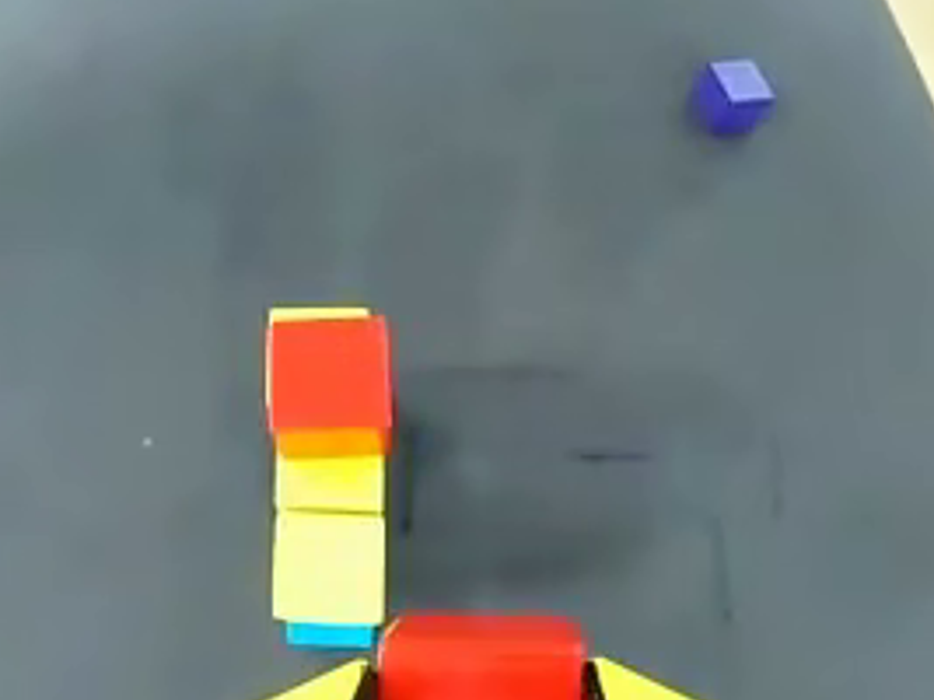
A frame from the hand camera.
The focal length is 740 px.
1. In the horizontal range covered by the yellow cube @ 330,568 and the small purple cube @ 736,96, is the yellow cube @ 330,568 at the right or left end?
Left.
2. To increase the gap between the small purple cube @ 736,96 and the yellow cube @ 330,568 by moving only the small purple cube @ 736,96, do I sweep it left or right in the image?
Right.
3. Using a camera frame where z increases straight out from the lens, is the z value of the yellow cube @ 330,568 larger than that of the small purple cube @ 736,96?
No.
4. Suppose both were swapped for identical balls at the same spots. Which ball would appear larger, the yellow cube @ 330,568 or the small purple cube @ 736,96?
The yellow cube.
